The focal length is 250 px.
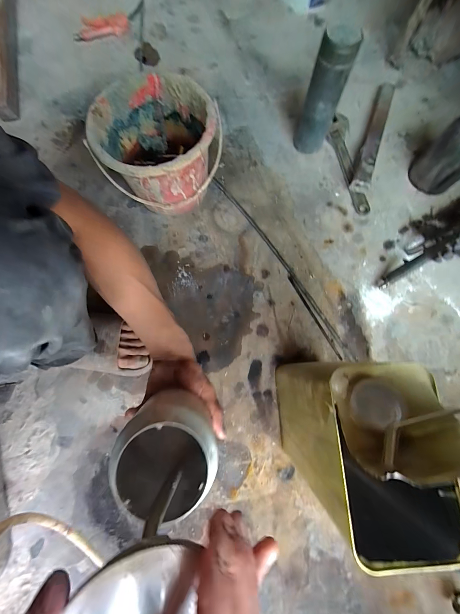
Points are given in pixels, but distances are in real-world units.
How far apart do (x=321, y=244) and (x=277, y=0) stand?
3.218 ft

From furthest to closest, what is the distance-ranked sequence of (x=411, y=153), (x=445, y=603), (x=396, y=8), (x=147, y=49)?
(x=396, y=8)
(x=147, y=49)
(x=411, y=153)
(x=445, y=603)

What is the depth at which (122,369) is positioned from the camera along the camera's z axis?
47.6 centimetres

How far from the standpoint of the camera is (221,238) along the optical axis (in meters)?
0.56

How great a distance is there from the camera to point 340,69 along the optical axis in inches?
17.94

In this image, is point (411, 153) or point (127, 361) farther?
point (411, 153)

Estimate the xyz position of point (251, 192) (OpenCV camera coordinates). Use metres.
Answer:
(0.052, -0.273, 0.589)

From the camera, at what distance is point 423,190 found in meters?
0.60

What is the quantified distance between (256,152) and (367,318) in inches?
19.25

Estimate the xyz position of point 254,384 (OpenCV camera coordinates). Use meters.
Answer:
(0.048, 0.155, 0.492)

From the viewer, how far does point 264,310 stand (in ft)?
1.72

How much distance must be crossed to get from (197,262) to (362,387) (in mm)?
411

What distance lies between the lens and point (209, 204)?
581mm

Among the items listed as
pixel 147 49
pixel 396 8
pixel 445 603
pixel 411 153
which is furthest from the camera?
pixel 396 8

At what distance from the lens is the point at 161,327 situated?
36.1cm

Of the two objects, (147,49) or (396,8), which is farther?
(396,8)

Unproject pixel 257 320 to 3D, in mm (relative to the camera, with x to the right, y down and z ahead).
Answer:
(58, 29, 519)

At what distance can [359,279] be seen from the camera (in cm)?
54.3

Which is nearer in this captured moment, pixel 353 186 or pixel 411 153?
pixel 353 186

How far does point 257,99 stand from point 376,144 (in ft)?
1.13

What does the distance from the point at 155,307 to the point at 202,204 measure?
1.072 feet

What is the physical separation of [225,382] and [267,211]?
39.8 cm

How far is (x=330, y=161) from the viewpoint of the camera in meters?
0.63
